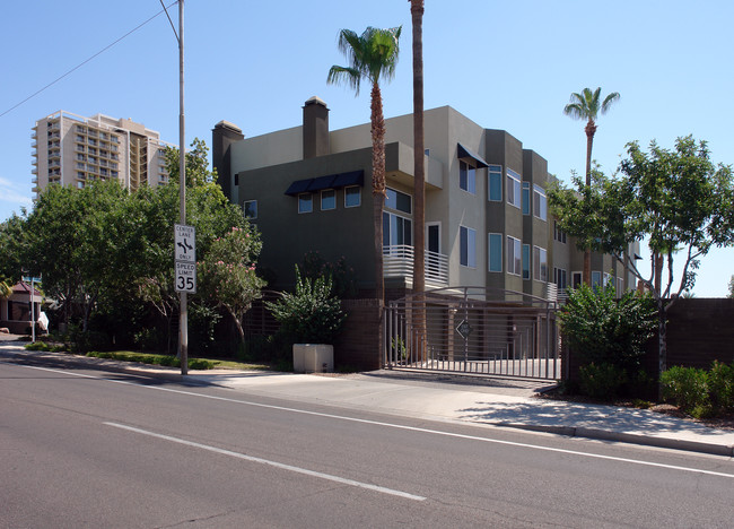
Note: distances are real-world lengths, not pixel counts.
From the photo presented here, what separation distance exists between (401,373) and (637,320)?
7212 mm

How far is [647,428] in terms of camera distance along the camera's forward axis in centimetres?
949

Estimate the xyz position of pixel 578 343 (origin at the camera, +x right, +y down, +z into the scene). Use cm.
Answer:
(460, 171, 1295)

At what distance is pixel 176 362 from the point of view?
18844mm

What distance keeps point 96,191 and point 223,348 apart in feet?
33.9

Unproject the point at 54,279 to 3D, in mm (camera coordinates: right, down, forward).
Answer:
(-14134, 690, 26953)

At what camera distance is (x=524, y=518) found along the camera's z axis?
16.7 ft

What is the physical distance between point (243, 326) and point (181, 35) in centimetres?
1082

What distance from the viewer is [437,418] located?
10859 millimetres

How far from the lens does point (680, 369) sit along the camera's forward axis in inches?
433

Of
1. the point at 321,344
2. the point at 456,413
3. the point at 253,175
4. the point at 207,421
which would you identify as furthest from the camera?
the point at 253,175

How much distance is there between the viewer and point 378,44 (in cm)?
1978

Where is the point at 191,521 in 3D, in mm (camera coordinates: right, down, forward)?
(-1430, 2092, 4848)

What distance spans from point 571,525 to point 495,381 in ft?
36.4

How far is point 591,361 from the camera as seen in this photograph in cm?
1275

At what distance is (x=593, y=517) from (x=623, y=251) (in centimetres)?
840

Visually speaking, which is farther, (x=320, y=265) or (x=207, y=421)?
(x=320, y=265)

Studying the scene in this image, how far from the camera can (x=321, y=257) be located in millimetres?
23031

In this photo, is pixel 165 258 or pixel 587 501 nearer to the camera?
pixel 587 501

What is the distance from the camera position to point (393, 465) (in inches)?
271

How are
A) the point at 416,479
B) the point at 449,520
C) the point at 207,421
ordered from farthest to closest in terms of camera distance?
the point at 207,421 > the point at 416,479 > the point at 449,520

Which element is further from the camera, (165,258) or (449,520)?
(165,258)

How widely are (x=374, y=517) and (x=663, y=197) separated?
911cm
